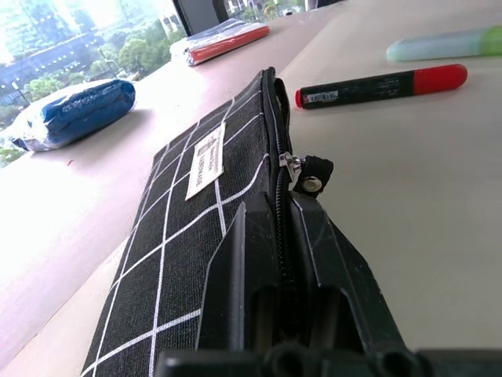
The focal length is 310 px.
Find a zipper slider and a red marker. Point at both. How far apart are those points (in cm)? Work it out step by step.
Zipper slider: pixel (288, 161), depth ~ 11.7 cm
Red marker: pixel (445, 78), depth ~ 20.3 cm
Difference across the image ~ 13.2 cm
Depth difference = 20.3 - 11.7 = 8.6 cm
Total distance = sqrt(difference across the image**2 + depth difference**2) = sqrt(13.2**2 + 8.6**2) = 15.8 cm
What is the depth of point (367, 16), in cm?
43.3
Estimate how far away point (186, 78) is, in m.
0.51
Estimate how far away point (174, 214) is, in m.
0.16
